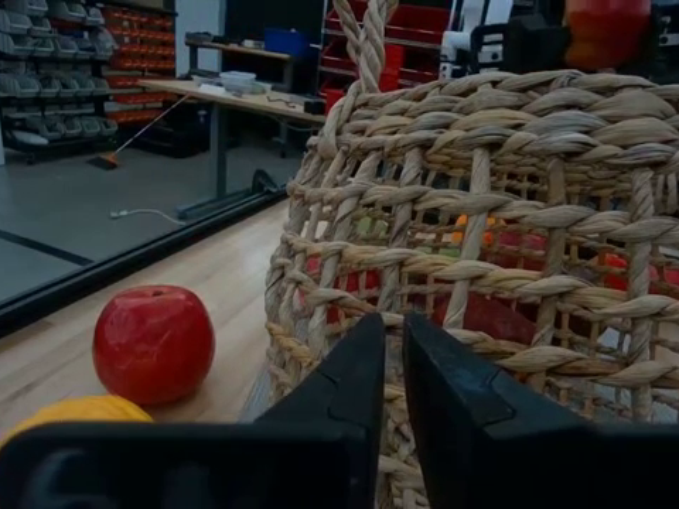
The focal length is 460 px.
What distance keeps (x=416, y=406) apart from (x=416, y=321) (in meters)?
0.02

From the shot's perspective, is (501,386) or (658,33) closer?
(501,386)

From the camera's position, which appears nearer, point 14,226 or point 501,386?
point 501,386

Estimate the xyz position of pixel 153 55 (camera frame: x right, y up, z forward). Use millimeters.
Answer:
(-1512, 1621, 3786)

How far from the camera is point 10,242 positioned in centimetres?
212.0

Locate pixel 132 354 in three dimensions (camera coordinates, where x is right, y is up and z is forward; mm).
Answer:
(-128, -62, 287)

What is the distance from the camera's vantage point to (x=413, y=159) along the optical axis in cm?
14.8

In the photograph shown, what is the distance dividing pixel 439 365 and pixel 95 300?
0.41m

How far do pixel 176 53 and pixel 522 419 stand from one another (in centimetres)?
464.4

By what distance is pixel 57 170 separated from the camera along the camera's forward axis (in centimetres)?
309.2

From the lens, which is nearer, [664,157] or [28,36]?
[664,157]

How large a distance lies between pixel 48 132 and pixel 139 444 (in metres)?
3.80

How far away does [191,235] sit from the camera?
54.3 centimetres

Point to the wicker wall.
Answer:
(567, 212)

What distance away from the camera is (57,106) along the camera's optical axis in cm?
320.0

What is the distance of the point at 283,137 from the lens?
4580mm

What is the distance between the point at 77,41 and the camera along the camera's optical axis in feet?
10.48

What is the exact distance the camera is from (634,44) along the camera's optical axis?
325mm
